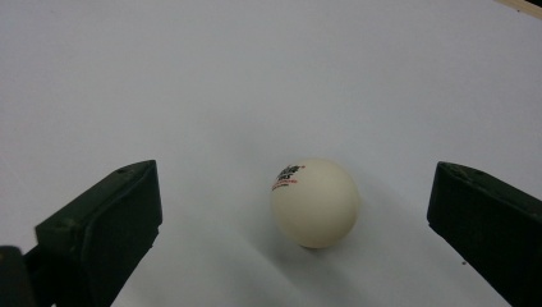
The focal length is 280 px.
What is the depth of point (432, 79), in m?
0.205
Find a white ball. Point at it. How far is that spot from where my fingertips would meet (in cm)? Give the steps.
Where the fingertips would meet: at (292, 169), depth ≈ 11.2 cm
White ball: at (315, 195), depth ≈ 11.2 cm
Forward = object depth - fingertip depth = 11.2 - 11.2 = 0.0 cm
Right of the fingertips ≈ 0.9 cm
Down from the fingertips ≈ 1.0 cm
Total distance = √(forward² + right² + down²) = √(0.0² + 0.9² + 1.0²) = 1.3 cm
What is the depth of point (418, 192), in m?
0.155
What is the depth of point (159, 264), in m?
0.126
